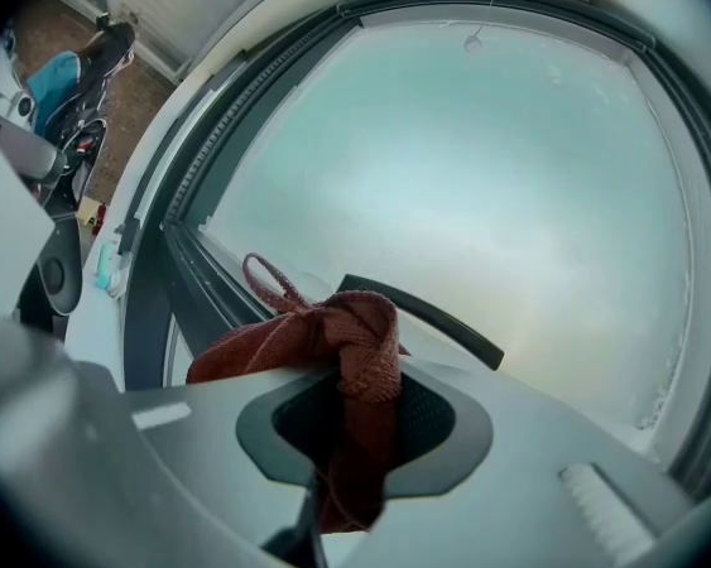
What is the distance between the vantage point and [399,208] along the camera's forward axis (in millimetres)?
174

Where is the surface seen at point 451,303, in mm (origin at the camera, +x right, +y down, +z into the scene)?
(77, 17, 144)

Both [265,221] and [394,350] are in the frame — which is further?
[265,221]

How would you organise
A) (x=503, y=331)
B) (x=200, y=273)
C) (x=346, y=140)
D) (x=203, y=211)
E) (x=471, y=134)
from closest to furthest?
(x=503, y=331)
(x=471, y=134)
(x=200, y=273)
(x=346, y=140)
(x=203, y=211)

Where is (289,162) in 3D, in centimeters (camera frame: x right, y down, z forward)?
(-10.7, -19.0, 25.9)

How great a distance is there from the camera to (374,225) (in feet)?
0.598

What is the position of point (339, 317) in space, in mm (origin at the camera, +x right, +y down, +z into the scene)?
(-8, 16, 89)

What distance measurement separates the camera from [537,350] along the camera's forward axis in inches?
4.36

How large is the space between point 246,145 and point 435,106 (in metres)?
0.377

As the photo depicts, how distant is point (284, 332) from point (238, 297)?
0.105 m

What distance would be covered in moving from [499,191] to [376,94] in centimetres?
25.0

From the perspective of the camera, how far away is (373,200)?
0.614ft

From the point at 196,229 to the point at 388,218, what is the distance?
380 mm

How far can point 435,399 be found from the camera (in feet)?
0.218

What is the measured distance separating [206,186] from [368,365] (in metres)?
0.440

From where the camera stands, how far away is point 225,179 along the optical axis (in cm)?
32.5

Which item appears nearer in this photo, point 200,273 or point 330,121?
point 200,273

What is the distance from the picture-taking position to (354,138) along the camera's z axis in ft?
0.701

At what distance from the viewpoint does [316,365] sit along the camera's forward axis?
0.089m

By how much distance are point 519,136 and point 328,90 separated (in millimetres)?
354

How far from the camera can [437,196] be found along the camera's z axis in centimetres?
16.0

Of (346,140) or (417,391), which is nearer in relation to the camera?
(417,391)

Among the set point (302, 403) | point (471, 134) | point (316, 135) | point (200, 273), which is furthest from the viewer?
point (316, 135)
